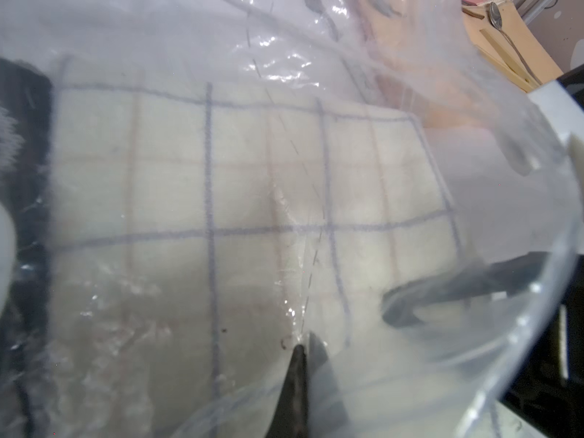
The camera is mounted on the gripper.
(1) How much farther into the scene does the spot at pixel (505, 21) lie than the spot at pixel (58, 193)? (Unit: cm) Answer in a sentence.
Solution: The depth of the spot at pixel (505, 21) minus the depth of the spot at pixel (58, 193) comes out to 30.5 centimetres.
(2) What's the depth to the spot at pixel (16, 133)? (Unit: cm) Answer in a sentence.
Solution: The camera sees the spot at pixel (16, 133) at a depth of 11.0 centimetres.
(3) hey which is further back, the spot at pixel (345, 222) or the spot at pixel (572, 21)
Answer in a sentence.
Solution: Of the spot at pixel (345, 222) and the spot at pixel (572, 21), the more remote from the camera is the spot at pixel (572, 21).
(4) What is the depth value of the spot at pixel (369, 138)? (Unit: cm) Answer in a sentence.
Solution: Along the camera's viewing axis, the spot at pixel (369, 138) is 16.7 centimetres out.
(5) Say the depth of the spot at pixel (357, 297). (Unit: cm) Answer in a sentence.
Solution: In this image, the depth of the spot at pixel (357, 297) is roughly 12.9 centimetres.
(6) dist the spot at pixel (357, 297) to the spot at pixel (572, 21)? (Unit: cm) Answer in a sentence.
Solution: Going straight from the spot at pixel (357, 297) to the spot at pixel (572, 21) covers 63.3 centimetres.
